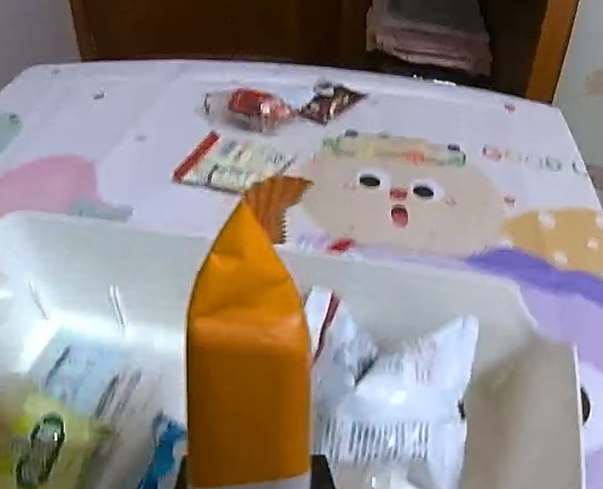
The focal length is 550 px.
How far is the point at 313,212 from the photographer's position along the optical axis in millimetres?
420

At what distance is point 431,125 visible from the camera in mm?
524

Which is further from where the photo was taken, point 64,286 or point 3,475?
point 64,286

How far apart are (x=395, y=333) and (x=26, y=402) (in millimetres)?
189

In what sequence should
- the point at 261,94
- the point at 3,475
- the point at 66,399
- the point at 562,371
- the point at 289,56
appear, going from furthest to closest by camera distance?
1. the point at 289,56
2. the point at 261,94
3. the point at 66,399
4. the point at 562,371
5. the point at 3,475

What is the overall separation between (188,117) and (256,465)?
484 mm

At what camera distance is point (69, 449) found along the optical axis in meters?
0.211

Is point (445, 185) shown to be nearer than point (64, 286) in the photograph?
No

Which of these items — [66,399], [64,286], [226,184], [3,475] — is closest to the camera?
[3,475]

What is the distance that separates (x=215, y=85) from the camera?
57.0 cm

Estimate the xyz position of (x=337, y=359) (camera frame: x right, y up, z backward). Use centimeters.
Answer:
(1.7, -5.2, -24.9)

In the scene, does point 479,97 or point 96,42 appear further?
point 96,42

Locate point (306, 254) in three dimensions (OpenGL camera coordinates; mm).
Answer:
(3, -5, -267)

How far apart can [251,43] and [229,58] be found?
0.090 meters

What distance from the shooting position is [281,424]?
0.077 meters

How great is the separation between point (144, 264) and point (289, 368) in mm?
232

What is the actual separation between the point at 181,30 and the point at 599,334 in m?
1.585

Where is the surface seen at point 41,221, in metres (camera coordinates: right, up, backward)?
(-0.144, 0.017, -0.285)

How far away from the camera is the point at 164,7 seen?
156.7 cm

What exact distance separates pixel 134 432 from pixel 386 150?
1.127ft

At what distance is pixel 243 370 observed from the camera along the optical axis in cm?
7.6

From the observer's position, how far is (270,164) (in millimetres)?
464

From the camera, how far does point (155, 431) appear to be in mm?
229
